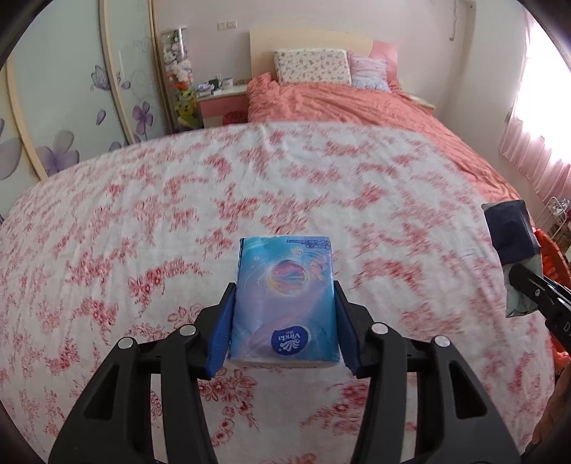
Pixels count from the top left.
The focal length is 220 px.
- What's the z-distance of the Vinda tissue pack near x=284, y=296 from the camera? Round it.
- Looks like 0.10m.
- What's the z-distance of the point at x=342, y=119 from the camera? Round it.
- Looks like 1.04m.
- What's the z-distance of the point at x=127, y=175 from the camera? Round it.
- Looks like 0.27m.
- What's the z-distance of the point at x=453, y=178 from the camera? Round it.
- Looks like 0.27m.
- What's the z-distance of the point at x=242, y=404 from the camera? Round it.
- Looks like 0.10m.
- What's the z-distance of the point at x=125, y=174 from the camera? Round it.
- Looks like 0.27m.
